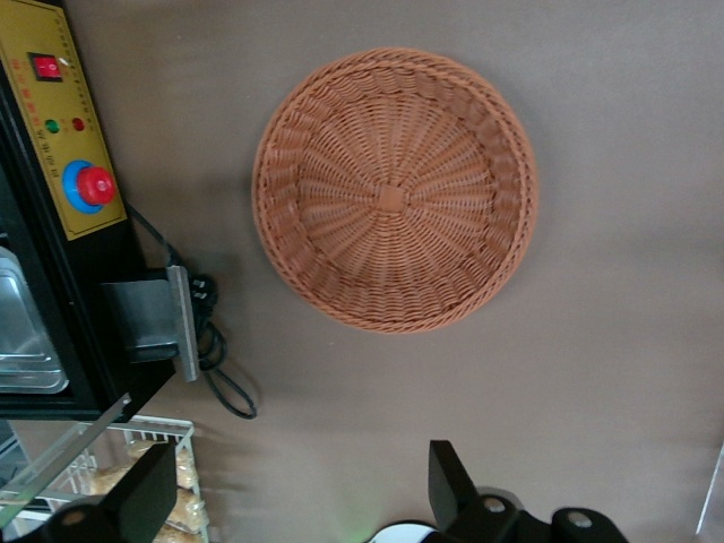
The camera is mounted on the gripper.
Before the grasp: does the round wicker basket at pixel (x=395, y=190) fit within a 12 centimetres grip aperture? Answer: no
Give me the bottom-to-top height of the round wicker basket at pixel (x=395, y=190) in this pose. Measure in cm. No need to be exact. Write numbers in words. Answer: six centimetres
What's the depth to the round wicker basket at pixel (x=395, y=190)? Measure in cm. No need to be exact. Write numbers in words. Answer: forty-nine centimetres
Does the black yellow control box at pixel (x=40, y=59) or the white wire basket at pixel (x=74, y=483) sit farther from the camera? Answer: the white wire basket
